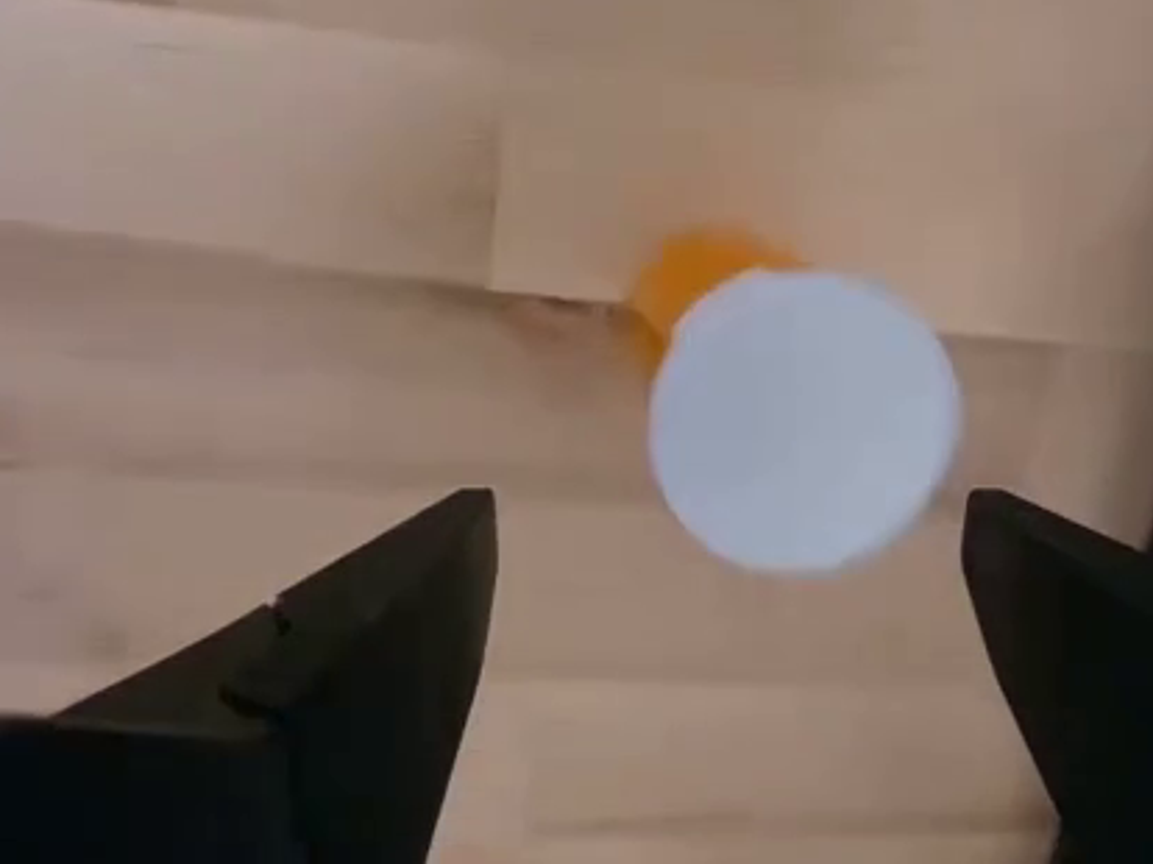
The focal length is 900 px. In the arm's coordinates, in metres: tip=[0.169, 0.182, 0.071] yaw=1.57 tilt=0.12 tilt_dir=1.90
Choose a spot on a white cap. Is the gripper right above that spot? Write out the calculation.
White cap: pixel (809, 388)
Going straight down, the gripper lands at: (713, 457)
Offset right in the image ≈ 0.014 m
Offset up in the image ≈ 0.010 m
Image right, in the arm's axes = (cos(yaw), sin(yaw)) = (cos(1.57), sin(1.57)) = (0.001, 1.000)
Image up, in the arm's axes = (-sin(yaw), cos(yaw)) = (-1.000, 0.001)
Move = offset right * image right + offset up * image up = 0.014 * (0.001, 1.000) + 0.010 * (-1.000, 0.001) = (-0.010, 0.014) m
Goal = tip + move = (0.169, 0.182) + (-0.010, 0.014) = (0.159, 0.196) m
Distance to move = sqrt((-0.010)^2 + 0.014^2) = 0.017 m
Lined up (within 0.02 m)? 0.017 < 0.02, so yes
